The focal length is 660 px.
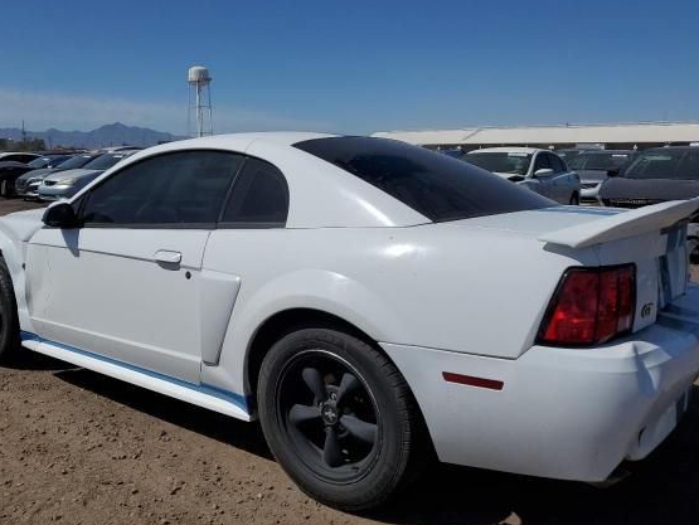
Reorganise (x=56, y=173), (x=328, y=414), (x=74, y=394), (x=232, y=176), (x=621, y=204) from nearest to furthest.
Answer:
(x=328, y=414) → (x=232, y=176) → (x=74, y=394) → (x=621, y=204) → (x=56, y=173)

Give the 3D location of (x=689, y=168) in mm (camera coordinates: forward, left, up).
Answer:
(9942, -5044, 1401)

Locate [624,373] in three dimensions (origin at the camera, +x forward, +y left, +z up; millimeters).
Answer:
(2131, -878, -355)

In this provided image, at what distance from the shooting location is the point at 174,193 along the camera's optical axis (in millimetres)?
3372

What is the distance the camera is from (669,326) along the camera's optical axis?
2.51 m

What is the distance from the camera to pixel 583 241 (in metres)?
2.16

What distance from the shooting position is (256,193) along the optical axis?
3.04 meters

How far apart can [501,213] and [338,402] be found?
1.11m

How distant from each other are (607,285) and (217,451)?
2.02 m

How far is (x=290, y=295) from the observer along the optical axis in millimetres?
2647

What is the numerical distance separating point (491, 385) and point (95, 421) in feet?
7.65

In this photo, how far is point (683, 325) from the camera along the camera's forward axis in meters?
2.56

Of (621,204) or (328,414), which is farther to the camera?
(621,204)

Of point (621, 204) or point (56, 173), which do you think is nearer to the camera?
point (621, 204)

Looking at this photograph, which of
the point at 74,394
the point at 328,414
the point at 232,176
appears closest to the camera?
the point at 328,414

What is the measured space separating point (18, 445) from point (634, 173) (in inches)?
378

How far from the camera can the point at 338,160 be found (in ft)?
9.83

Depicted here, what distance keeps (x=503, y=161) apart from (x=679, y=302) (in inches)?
358

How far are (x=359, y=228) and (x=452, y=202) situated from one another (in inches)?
20.4

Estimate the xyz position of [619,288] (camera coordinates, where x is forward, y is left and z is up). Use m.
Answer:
(2.28, -0.92, -0.09)

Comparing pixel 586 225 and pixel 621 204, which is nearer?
pixel 586 225

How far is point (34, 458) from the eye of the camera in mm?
3125

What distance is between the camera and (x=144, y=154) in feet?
11.7
